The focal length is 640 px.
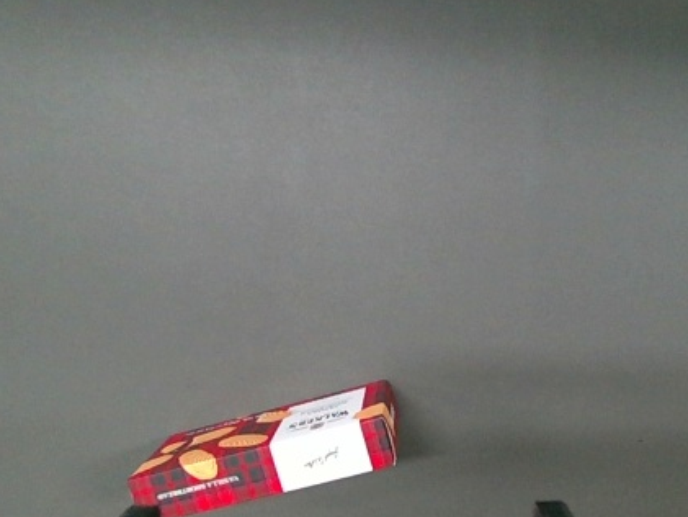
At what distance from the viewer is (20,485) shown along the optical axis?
59.8 centimetres

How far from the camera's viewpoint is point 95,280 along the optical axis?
22.60 inches

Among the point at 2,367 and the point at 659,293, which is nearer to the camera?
the point at 659,293

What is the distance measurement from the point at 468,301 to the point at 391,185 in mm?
120

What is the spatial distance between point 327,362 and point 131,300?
18.1 cm

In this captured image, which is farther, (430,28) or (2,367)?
(2,367)

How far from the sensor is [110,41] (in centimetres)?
55.5

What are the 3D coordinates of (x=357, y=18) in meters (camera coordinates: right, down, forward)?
(0.012, -0.195, 0.533)

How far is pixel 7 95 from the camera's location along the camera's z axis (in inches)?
22.37

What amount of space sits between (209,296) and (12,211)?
0.612 ft

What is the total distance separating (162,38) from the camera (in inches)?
21.69

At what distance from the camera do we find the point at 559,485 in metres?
0.565

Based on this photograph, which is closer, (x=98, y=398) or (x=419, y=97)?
(x=419, y=97)

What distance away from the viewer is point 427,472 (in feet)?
1.841

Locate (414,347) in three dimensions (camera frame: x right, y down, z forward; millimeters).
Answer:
(62, 79, 553)

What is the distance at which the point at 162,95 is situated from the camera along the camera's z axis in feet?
1.820

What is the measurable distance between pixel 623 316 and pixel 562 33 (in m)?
0.242

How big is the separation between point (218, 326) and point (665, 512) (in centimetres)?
44.2

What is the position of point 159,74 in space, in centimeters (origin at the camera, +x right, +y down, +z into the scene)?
(-15.3, -15.3, 55.3)

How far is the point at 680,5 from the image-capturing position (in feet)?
1.656

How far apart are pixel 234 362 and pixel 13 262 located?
213 millimetres
